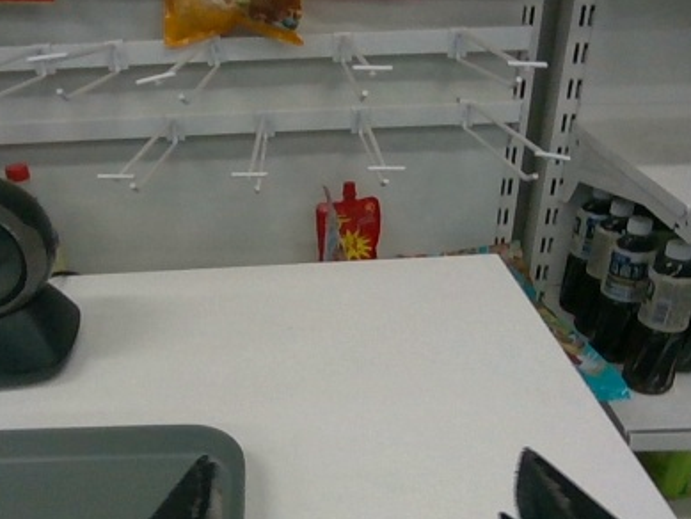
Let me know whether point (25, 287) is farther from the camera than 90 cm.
no
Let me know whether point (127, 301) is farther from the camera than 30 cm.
yes
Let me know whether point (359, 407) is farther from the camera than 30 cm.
yes
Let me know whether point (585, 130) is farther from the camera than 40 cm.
yes
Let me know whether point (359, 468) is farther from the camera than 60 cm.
no
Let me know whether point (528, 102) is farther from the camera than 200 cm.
no
